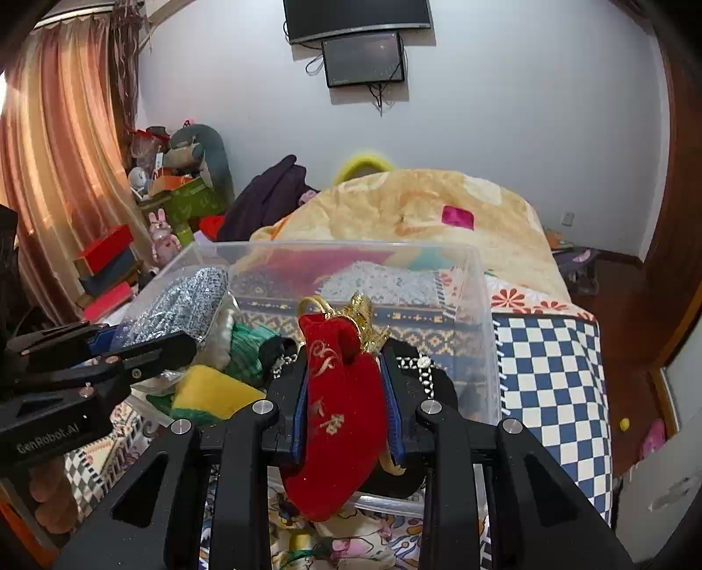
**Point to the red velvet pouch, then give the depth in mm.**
x=340, y=404, 81 millimeters

